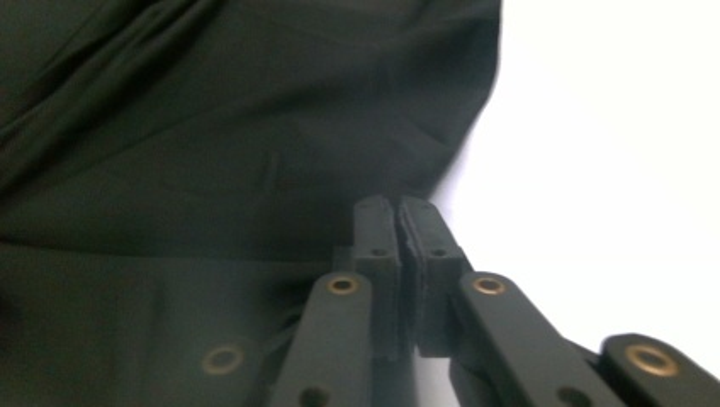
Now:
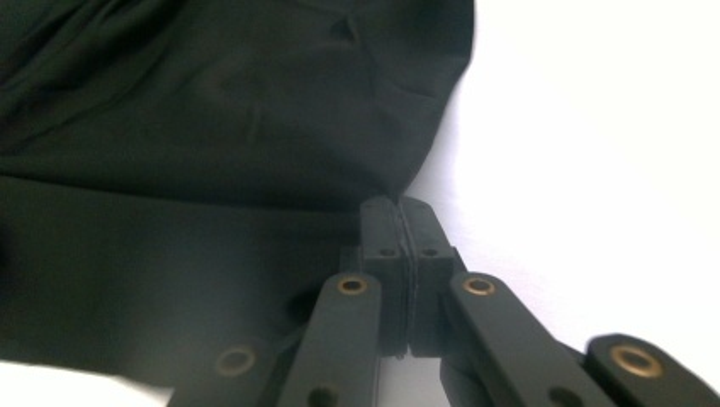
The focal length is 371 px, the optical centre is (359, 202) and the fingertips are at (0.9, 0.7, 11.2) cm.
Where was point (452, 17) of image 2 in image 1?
[477, 49]
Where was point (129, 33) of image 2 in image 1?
[141, 70]
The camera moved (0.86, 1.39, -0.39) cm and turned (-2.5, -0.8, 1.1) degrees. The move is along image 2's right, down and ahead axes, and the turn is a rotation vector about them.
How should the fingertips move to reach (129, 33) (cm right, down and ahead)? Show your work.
Match in image 1: (141, 70)
Lens distortion: small
With the camera's turn undone = (141, 70) rotated by (2.5, 0.8, -1.1) degrees = (142, 57)
Parallax in y = 57 - 33 = 24 px
Pixels from centre = 57 - 202 = -145 px
Depth = (focal length × move down - pixels from centre × move ahead) / parallax = (371 × 1.39 - (-145) × (-0.39)) / 24 = (515.69 - 56.55) / 24 = 459.14 / 24 = 19.1 cm
Right of the camera ≈ -12.0 cm
Down from the camera ≈ -8.9 cm
From the fingertips = (right, down, depth) - fingertips = (-12.0, -8.9, 19.1) - (0.9, 0.7, 11.2) = (-12.9, -9.6, 7.9) cm
Between the fingers? no
